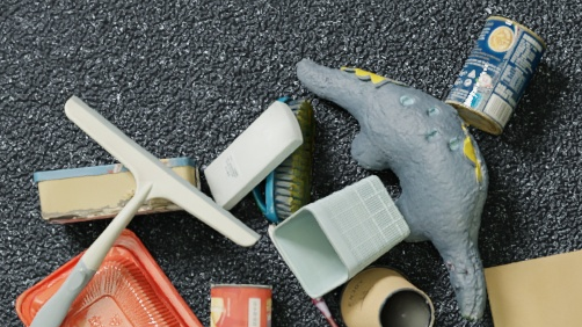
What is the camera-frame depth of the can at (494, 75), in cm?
120.0
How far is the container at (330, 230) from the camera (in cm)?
116.4
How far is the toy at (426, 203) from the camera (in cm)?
118.9
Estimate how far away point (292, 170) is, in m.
1.18
